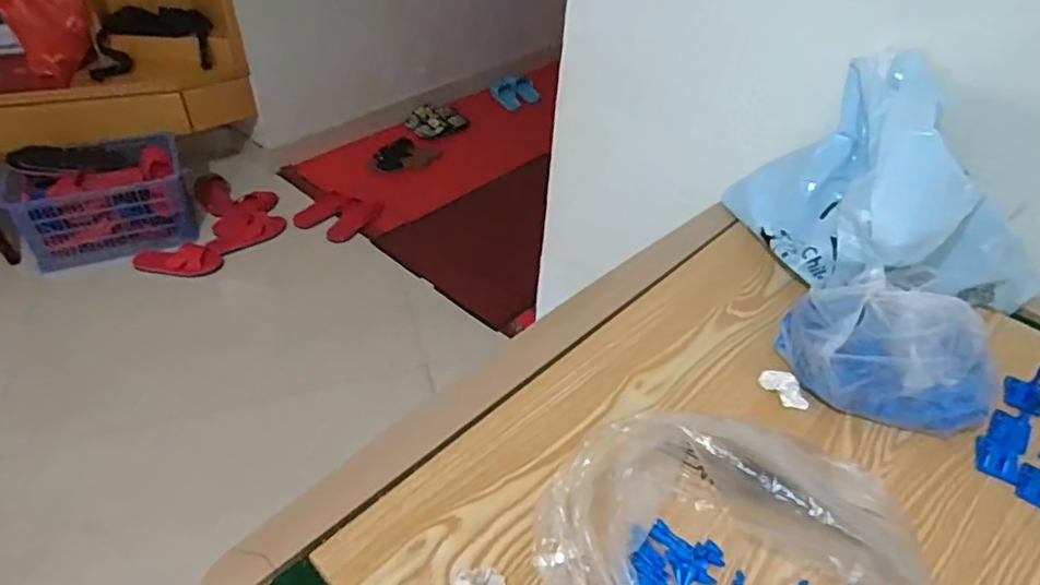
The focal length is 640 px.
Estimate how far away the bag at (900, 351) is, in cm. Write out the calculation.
Opposite edges: (781, 320), (997, 392)
Actual span ≈ 22.6 cm
Span in the image = √((997 − 781)² + (392 − 320)²) = 228 px
Depth = focal length × actual span / span in the image = 640 × 22.6 / 228 = 63.4 cm
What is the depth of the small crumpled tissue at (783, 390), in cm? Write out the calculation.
Opposite edges: (764, 370), (808, 408)
Actual span ≈ 6.0 cm
Span in the image = √((808 − 764)² + (408 − 370)²) = 58 px
Depth = focal length × actual span / span in the image = 640 × 6.0 / 58 = 66.2 cm
